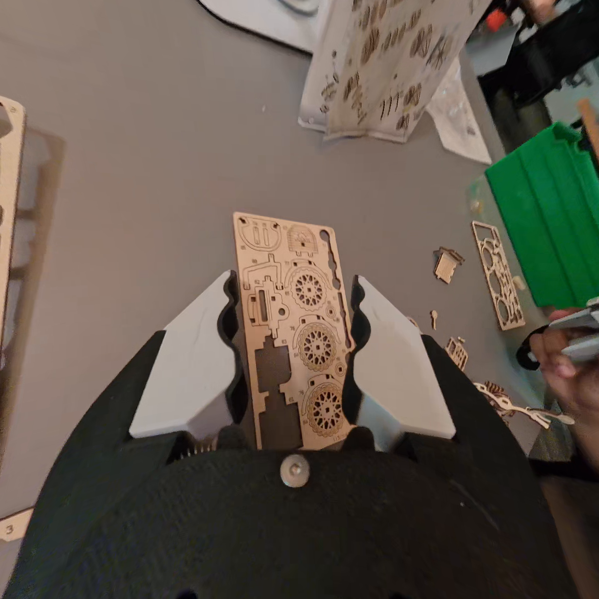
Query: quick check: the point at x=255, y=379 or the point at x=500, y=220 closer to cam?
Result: The point at x=255, y=379 is nearer the lens.
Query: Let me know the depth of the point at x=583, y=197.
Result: Close to 369 mm.
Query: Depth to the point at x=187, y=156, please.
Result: Its depth is about 167 mm.
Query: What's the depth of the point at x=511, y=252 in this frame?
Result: It's 446 mm away.
